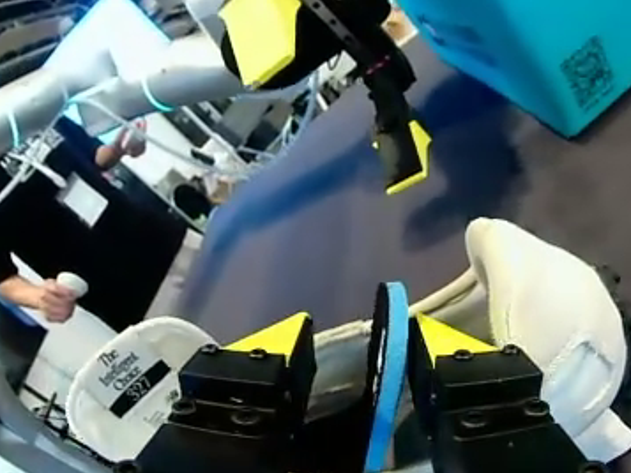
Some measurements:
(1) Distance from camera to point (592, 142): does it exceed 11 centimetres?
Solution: Yes
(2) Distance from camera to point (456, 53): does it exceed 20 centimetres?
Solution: Yes
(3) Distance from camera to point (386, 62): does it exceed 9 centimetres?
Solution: Yes
